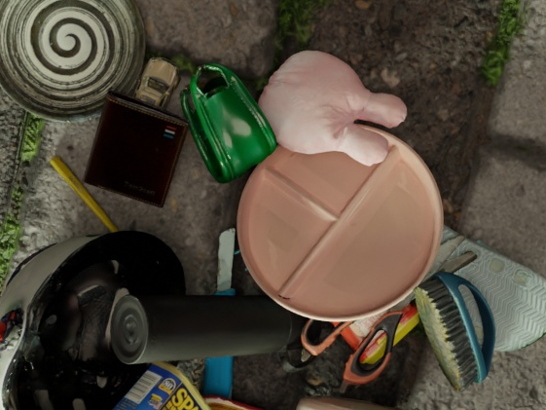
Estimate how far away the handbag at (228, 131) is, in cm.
96.8
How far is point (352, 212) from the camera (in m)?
0.983
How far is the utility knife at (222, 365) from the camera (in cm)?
104.7
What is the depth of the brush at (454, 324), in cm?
96.3
